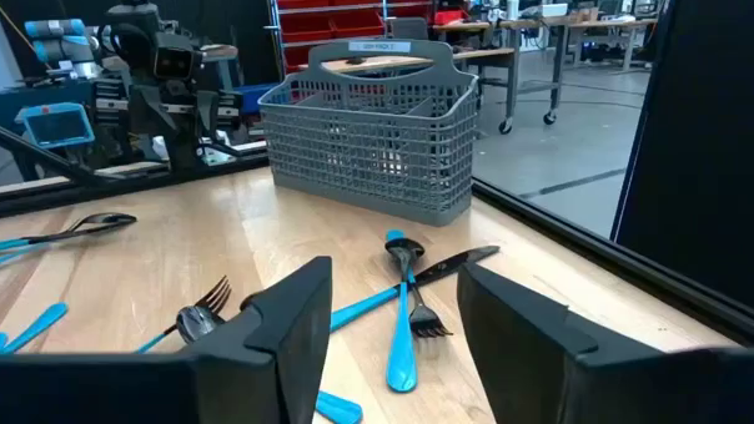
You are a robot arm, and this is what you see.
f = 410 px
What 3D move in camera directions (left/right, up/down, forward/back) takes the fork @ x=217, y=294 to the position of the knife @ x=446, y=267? 22.1 centimeters right, 2.4 centimeters up and 1.4 centimeters forward
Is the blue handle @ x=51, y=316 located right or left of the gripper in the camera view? left
